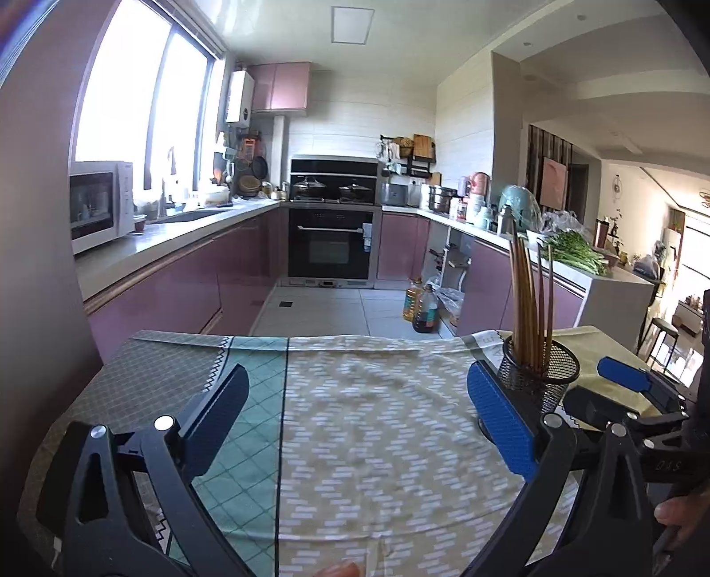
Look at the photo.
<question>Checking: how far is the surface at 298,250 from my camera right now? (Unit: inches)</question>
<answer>93.9 in.</answer>
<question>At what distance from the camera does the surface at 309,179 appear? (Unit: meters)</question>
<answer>2.418 m.</answer>
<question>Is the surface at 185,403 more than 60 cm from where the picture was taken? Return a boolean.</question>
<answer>False</answer>
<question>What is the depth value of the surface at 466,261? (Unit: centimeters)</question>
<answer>162.8 cm.</answer>
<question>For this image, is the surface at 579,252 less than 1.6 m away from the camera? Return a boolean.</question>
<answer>True</answer>
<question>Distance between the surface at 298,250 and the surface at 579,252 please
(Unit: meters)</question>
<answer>2.124 m.</answer>
